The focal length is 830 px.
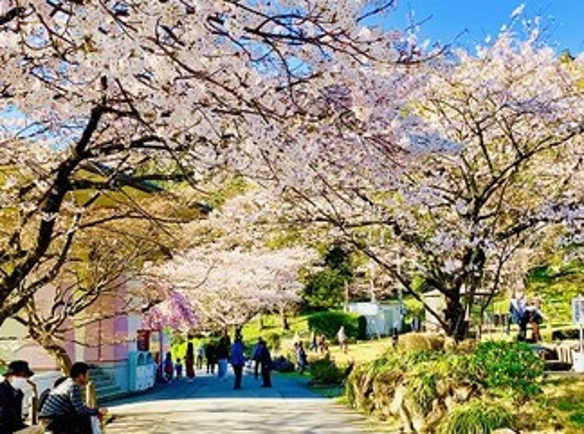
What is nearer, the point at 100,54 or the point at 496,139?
the point at 100,54

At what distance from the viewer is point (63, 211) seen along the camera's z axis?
13330mm

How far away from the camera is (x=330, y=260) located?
4251cm

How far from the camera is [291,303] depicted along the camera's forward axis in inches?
1716

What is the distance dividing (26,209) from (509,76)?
8231mm

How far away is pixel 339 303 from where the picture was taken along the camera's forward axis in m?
46.3

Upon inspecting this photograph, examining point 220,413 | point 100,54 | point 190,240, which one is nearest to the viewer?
point 100,54

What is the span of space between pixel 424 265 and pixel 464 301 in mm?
883

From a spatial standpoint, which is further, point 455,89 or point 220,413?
point 220,413

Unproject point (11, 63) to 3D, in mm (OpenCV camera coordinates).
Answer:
(-2232, -1220, 6415)

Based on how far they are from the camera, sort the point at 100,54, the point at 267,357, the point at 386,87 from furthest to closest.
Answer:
the point at 267,357, the point at 386,87, the point at 100,54

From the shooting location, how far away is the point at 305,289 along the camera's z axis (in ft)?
142

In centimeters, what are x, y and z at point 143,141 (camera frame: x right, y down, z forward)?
(-171, -87, 942)

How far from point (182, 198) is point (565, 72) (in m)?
8.77

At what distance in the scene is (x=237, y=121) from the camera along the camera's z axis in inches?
280

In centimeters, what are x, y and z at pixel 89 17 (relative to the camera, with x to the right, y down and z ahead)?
(-119, -118, 476)

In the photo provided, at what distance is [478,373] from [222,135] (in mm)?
5365

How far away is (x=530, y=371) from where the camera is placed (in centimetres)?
1085

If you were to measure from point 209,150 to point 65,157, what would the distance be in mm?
2272

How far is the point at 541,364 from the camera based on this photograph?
1109cm

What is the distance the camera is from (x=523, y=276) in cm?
2370

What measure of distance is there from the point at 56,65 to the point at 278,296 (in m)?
28.7

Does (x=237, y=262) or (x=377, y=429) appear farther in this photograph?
(x=237, y=262)
